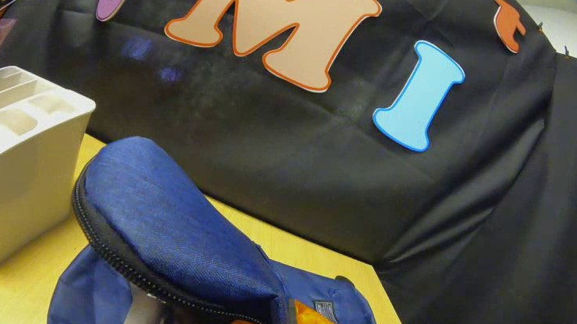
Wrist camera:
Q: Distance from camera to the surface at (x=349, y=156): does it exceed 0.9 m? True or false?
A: false
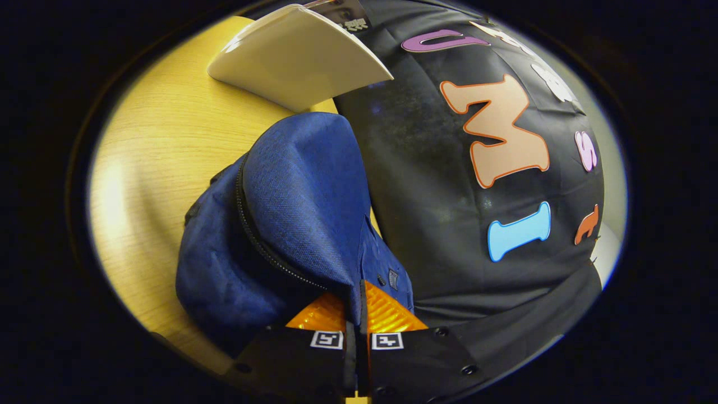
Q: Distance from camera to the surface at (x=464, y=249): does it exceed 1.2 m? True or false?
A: false
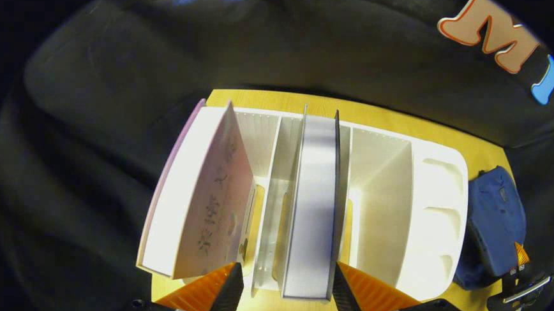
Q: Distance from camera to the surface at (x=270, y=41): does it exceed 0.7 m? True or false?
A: false
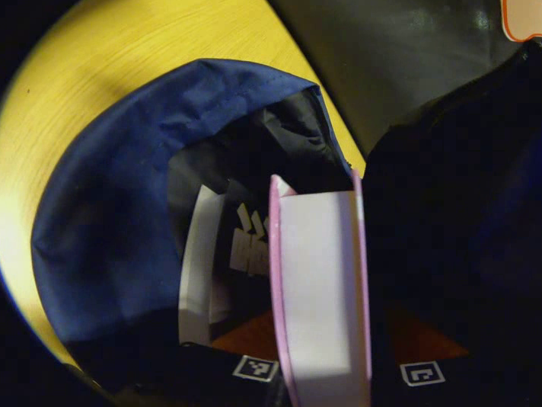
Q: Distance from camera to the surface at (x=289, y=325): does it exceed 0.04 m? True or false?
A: true
